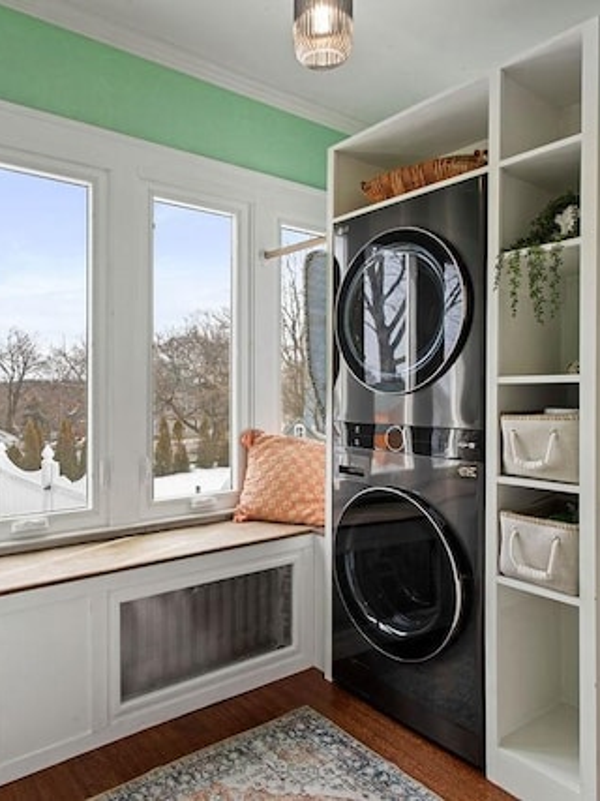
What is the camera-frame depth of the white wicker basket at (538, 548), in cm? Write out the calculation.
Opposite edges: (501, 512), (577, 595)
Real size across the view: about 33.4 cm
Apparent size = sqrt((577 - 501)^2 + (595 - 512)^2) = 113 px
Focal length: about 600 px
Distance from the camera = focal length * real size / apparent size = 600 * 33.4 / 113 = 177.3 cm
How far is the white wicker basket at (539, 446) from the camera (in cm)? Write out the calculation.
Opposite edges: (501, 444), (579, 444)
Real size across the view: about 22.9 cm
Apparent size = 579 - 501 = 78 px
Distance from the camera = focal length * real size / apparent size = 600 * 22.9 / 78 = 176.2 cm
